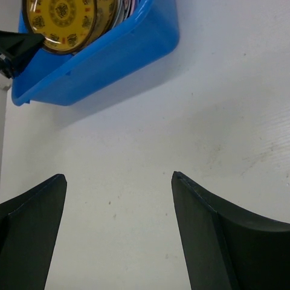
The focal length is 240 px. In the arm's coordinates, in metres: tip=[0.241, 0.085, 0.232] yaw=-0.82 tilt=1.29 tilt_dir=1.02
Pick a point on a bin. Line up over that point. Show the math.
Bin: at (132, 48)
Going straight down, the gripper lands at: (236, 198)
Error right in the picture ≈ -0.105 m
Error up in the picture ≈ 0.243 m
Picture right, in the arm's axes = (cos(yaw), sin(yaw)) = (cos(-0.82), sin(-0.82)) = (0.682, -0.731)
Picture up, in the arm's axes = (-sin(yaw), cos(yaw)) = (0.731, 0.682)
Move = error right × picture right + error up × picture up = -0.105 × (0.682, -0.731) + 0.243 × (0.731, 0.682) = (0.106, 0.242) m
Target = tip + move = (0.241, 0.085) + (0.106, 0.242) = (0.347, 0.327) m
Distance to move = √(0.106² + 0.242²) = 0.264 m
Lined up to begin with (within 0.02 m)? 0.264 ≥ 0.02, so no
